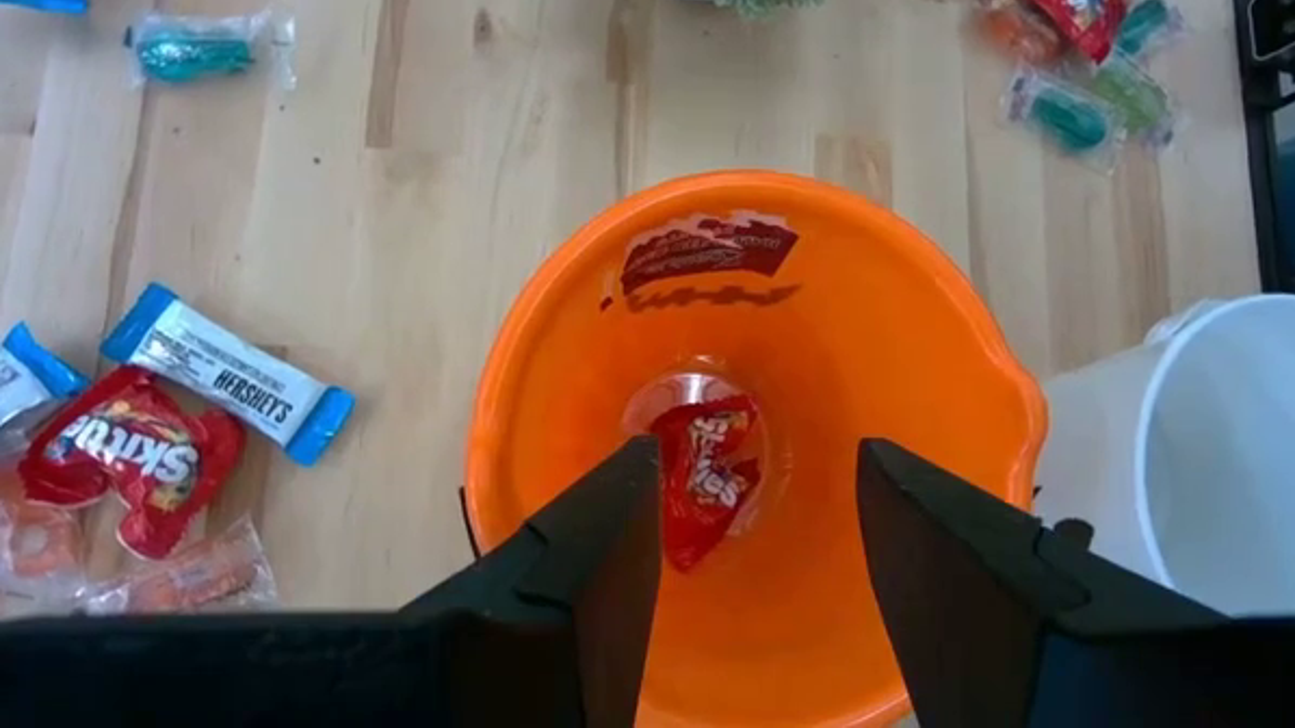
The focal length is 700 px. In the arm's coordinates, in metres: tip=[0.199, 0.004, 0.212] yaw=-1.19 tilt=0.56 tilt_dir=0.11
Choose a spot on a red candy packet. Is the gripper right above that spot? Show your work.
Red candy packet: at (122, 445)
Where the gripper would land: (643, 477)
Offset right in the picture ~ -0.200 m
Offset up in the picture ~ 0.011 m
Picture right, in the arm's axes = (cos(yaw), sin(yaw)) = (cos(-1.19), sin(-1.19)) = (0.372, -0.928)
Picture up, in the arm's axes = (-sin(yaw), cos(yaw)) = (0.928, 0.372)
Move = offset right * picture right + offset up * picture up = -0.200 * (0.372, -0.928) + 0.011 * (0.928, 0.372) = (-0.064, 0.190) m
Target = tip + move = (0.199, 0.004) + (-0.064, 0.190) = (0.135, 0.194) m
Length of the move = sqrt((-0.064)**2 + 0.190**2) = 0.200 m
Lined up (within 0.02 m)? 0.200 >= 0.02, so no
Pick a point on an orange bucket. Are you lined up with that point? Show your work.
Orange bucket: at (854, 336)
Where the gripper would land: (643, 477)
Offset right in the picture ~ 0.075 m
Offset up in the picture ~ 0.052 m
Picture right, in the arm's axes = (cos(yaw), sin(yaw)) = (cos(-1.19), sin(-1.19)) = (0.372, -0.928)
Picture up, in the arm's axes = (-sin(yaw), cos(yaw)) = (0.928, 0.372)
Move = offset right * picture right + offset up * picture up = 0.075 * (0.372, -0.928) + 0.052 * (0.928, 0.372) = (0.076, -0.050) m
Target = tip + move = (0.199, 0.004) + (0.076, -0.050) = (0.275, -0.046) m
Length of the move = sqrt(0.076**2 + (-0.050)**2) = 0.091 m
Lined up (within 0.02 m)? 0.091 >= 0.02, so no
